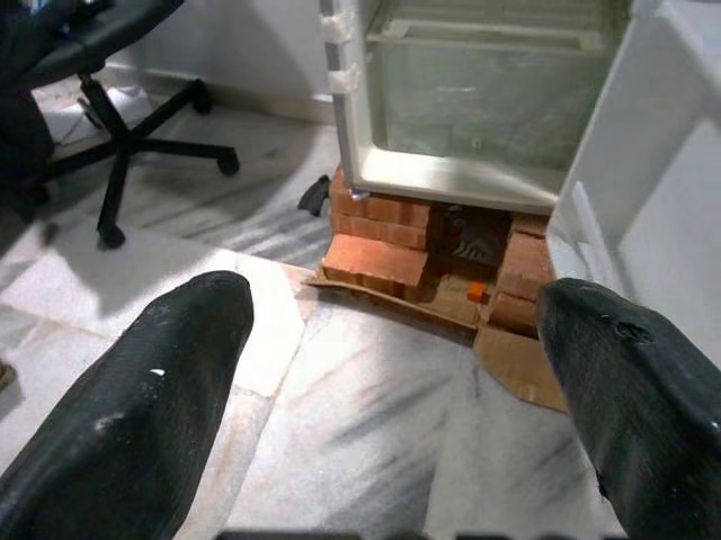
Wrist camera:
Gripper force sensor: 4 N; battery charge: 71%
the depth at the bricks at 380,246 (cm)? The distance from the camera to the bricks at 380,246 is 93.8 centimetres.
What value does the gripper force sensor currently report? 4 N
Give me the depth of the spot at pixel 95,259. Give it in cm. The spot at pixel 95,259 is at a depth of 106.9 centimetres.
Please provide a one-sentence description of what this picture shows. Two dark gripper fingers extend over a marble-like floor toward an open, empty-looking refrigerator raised on reddish blocks, with a wheeled chair base at the upper left.
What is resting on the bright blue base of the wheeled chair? The chair base is black, not blue.
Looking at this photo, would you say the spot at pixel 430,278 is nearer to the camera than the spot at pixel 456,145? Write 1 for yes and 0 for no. 0
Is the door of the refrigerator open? Yes, the refrigerator door is open.
